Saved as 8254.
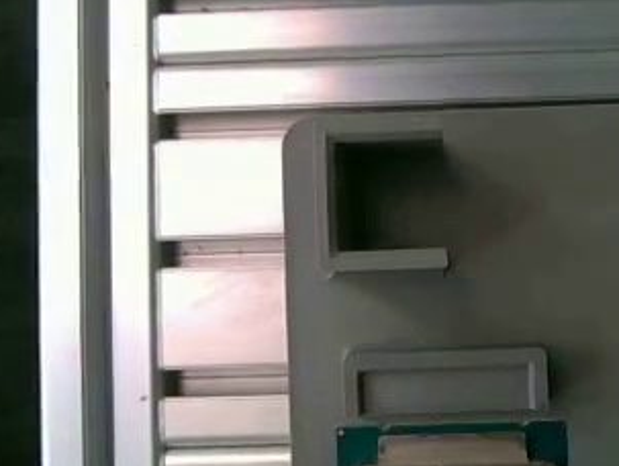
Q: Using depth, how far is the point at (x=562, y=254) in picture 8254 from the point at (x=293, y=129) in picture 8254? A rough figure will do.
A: 4 inches
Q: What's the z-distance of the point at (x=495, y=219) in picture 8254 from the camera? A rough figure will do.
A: 9 inches
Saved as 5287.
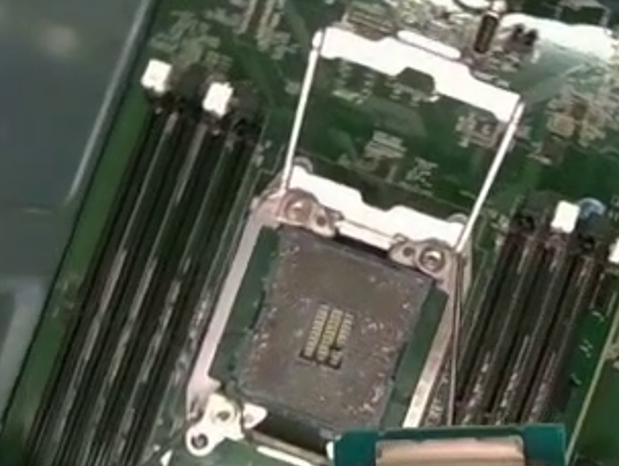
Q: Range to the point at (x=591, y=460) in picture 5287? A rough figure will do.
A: 10 inches
